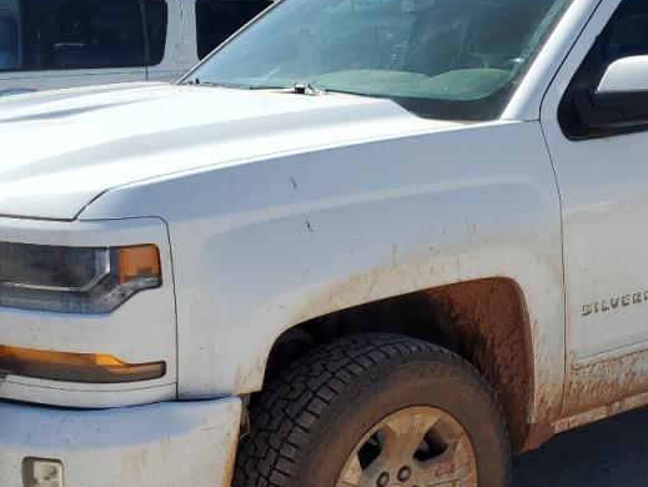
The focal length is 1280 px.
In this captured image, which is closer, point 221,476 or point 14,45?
point 221,476

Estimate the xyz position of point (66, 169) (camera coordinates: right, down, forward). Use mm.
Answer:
(-613, -178, 3140)

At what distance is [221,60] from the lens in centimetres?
480

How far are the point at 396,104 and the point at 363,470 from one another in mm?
1080

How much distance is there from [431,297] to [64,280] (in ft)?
3.72

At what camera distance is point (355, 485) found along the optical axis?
331 centimetres

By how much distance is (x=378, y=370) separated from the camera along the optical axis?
10.7 feet

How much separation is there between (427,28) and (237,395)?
163 centimetres

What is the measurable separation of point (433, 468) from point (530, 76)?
3.82 feet

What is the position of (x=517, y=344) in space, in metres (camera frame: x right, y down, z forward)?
(0.56, 0.29, 3.65)

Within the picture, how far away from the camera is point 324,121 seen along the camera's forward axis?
3.55m

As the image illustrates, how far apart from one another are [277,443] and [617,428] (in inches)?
100

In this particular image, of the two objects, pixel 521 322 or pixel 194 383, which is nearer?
pixel 194 383

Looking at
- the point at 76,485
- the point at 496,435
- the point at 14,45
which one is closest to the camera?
the point at 76,485

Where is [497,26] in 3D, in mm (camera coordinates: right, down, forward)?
(543, -678, 3978)

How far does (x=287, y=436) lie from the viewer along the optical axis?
313cm

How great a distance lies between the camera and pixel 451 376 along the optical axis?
3.40 metres

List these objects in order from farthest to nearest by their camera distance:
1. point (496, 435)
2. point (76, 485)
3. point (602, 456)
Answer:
1. point (602, 456)
2. point (496, 435)
3. point (76, 485)

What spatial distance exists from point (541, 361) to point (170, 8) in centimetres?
612

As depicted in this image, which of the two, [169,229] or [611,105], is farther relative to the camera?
[611,105]

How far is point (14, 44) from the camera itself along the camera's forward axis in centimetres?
862

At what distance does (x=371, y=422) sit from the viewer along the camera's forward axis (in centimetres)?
324

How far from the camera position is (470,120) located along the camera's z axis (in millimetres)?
3602
